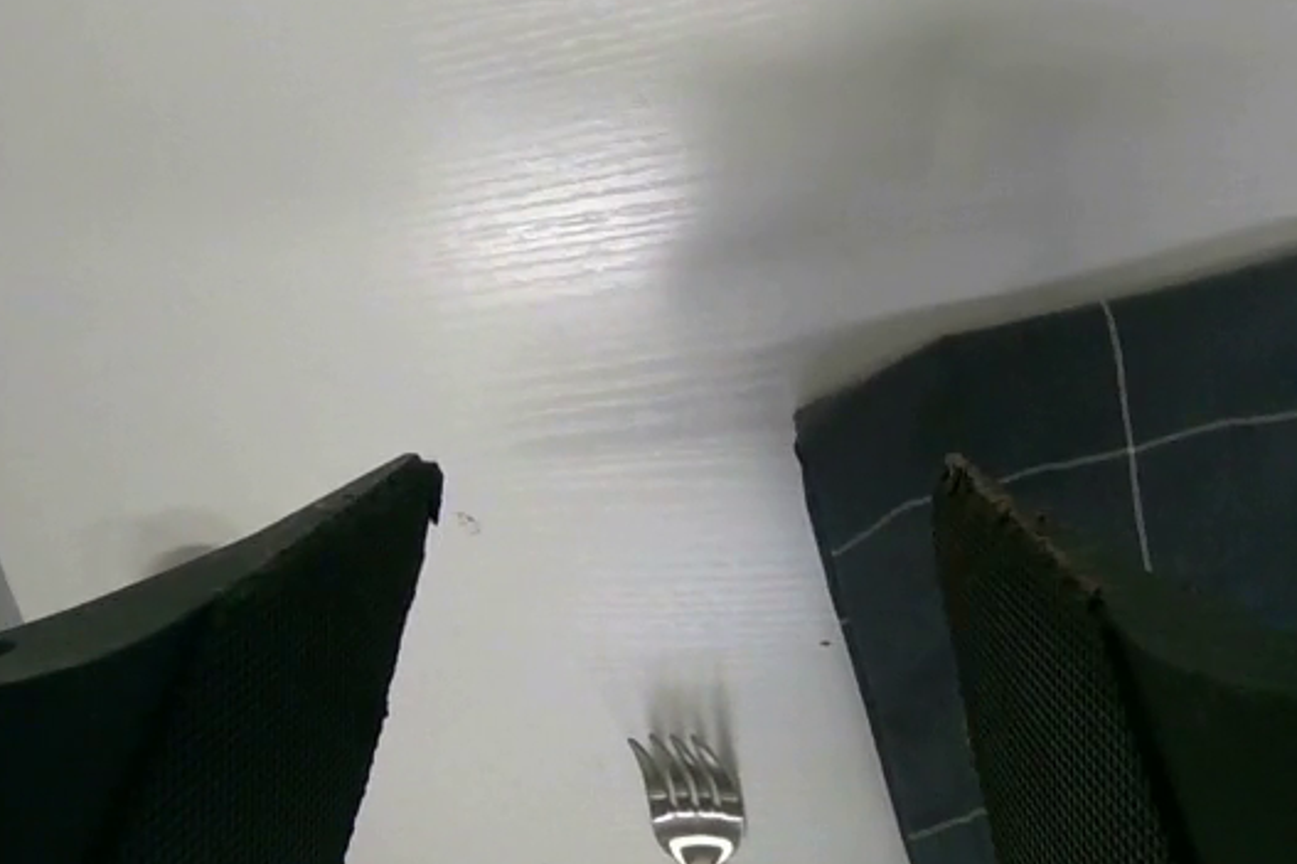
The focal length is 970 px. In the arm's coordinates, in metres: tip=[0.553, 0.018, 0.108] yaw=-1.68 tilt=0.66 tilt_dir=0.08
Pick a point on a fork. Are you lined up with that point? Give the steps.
Fork: at (695, 796)
Spot straight below the gripper: (744, 347)
Gap right in the picture ~ -0.014 m
Gap up in the picture ~ -0.133 m
Picture right, in the arm's axes = (cos(yaw), sin(yaw)) = (cos(-1.68), sin(-1.68)) = (-0.109, -0.994)
Picture up, in the arm's axes = (-sin(yaw), cos(yaw)) = (0.994, -0.109)
Move = gap right * picture right + gap up * picture up = -0.014 * (-0.109, -0.994) + (-0.133) * (0.994, -0.109) = (-0.131, 0.028) m
Target = tip + move = (0.553, 0.018) + (-0.131, 0.028) = (0.422, 0.046) m
Distance to move = sqrt((-0.131)**2 + 0.028**2) = 0.134 m
Lined up (within 0.02 m)? 0.134 >= 0.02, so no
